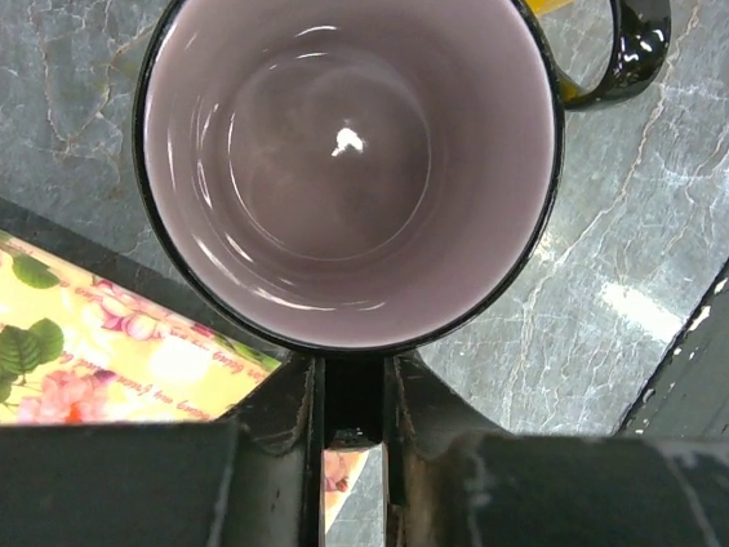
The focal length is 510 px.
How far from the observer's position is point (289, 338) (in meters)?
0.106

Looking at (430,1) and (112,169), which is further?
(112,169)

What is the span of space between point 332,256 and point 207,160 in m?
0.042

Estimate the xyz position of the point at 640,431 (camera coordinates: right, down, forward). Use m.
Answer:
(0.128, 0.073, 0.232)

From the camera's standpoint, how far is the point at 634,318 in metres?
0.221

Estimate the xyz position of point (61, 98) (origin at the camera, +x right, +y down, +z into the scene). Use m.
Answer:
(-0.101, -0.058, 0.166)

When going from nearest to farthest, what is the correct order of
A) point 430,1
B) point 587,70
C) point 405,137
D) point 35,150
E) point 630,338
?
point 430,1, point 405,137, point 35,150, point 587,70, point 630,338

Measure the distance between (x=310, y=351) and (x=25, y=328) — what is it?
4.88 inches

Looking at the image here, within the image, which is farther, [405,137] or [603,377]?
[603,377]

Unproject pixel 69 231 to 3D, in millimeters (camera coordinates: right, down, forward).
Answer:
(-102, -15, 173)

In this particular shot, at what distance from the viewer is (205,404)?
0.621 feet

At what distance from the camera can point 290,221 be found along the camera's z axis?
0.140 m

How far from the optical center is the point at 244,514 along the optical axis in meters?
0.045

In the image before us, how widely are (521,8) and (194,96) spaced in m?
0.072

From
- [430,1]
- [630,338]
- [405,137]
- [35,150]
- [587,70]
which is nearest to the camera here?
[430,1]

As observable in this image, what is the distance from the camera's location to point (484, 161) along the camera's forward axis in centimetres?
12.5

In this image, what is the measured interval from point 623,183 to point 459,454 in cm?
20.2

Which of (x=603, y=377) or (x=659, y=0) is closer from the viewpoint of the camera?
(x=659, y=0)

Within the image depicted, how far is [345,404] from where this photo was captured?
11.9 cm

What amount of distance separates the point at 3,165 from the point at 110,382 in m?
0.082

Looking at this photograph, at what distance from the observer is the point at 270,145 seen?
13.4cm

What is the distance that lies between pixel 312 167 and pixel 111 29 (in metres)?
0.090

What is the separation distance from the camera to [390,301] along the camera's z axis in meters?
0.124
